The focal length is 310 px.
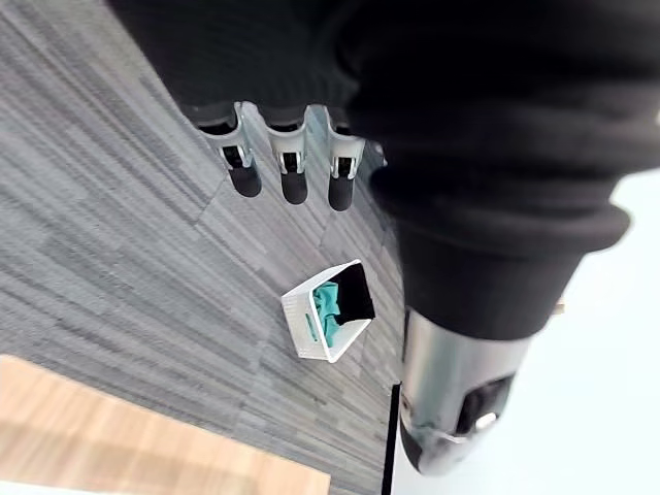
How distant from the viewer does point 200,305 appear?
77.1 centimetres

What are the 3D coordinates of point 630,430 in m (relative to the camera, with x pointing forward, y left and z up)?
(1.069, -1.026, -0.601)

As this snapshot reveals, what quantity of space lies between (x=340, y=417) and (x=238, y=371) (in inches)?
21.29

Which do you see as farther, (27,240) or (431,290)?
(27,240)

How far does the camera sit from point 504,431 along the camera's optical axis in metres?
1.257

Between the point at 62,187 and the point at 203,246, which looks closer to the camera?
the point at 62,187

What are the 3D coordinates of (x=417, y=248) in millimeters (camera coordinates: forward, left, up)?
(60, -16, 2)

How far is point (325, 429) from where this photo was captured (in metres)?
1.100

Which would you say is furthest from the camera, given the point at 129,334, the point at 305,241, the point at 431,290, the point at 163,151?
the point at 305,241

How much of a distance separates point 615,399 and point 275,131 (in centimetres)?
156.9

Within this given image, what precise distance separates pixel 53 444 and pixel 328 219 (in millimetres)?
1178

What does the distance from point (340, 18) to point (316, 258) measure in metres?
1.159

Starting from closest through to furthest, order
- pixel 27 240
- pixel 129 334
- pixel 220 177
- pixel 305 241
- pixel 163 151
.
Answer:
pixel 27 240 < pixel 129 334 < pixel 163 151 < pixel 220 177 < pixel 305 241

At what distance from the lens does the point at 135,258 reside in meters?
0.658

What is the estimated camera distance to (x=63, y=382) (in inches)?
8.43

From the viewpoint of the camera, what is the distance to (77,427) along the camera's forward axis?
0.204 m

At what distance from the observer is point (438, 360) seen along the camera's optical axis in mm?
72

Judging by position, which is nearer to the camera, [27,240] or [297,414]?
[27,240]

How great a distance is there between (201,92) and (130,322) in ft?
2.300

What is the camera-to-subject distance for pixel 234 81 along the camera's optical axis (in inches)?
2.51

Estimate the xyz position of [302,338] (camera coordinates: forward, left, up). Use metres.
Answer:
(1.001, 0.110, -0.260)

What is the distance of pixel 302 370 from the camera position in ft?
3.436

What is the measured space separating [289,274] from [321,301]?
0.142 m
